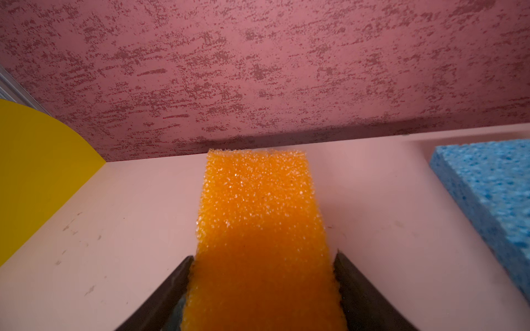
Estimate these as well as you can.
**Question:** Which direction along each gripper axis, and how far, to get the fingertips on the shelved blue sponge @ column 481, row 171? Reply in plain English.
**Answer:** Using the gripper's own axes, the move from the fingertips to the shelved blue sponge @ column 481, row 171 is 13 cm right, 3 cm up and 4 cm forward.

